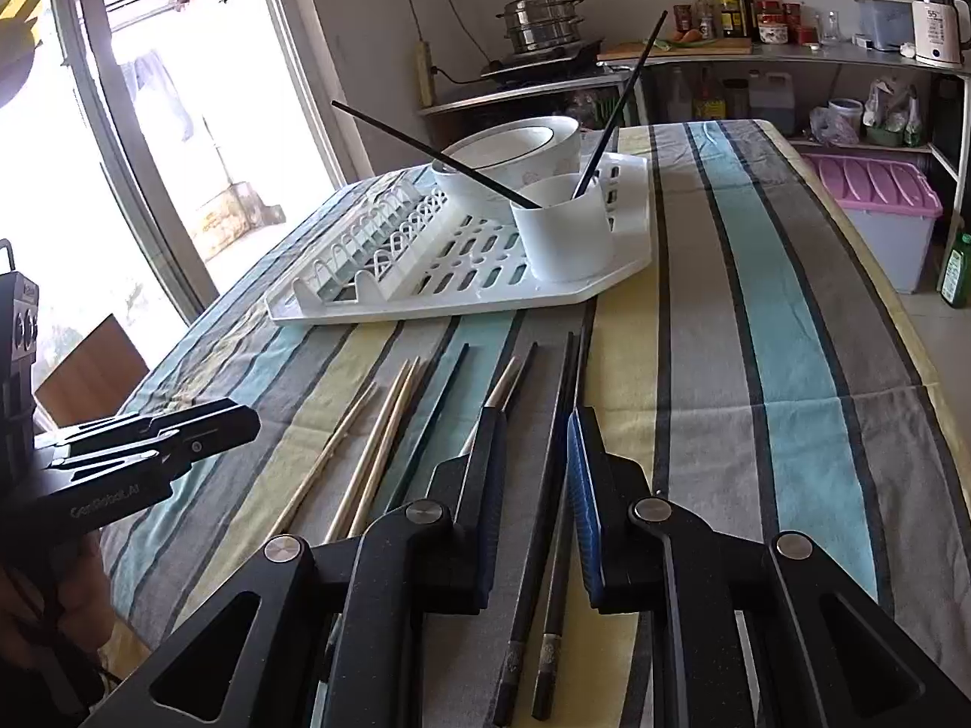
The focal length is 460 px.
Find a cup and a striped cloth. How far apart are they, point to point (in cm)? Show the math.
Cup: at (566, 238), depth ≈ 31.8 cm
Striped cloth: at (763, 370), depth ≈ 24.0 cm
Gap across the image ≈ 13.6 cm
Depth gap = 31.8 - 24.0 = 7.8 cm
Straight-line distance = sqrt(gap across the image^2 + depth gap^2) = sqrt(13.6^2 + 7.8^2) = 15.7 cm
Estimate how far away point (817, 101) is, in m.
1.29
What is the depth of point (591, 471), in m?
0.09
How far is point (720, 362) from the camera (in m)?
0.25
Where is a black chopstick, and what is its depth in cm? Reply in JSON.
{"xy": [504, 189], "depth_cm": 33.1}
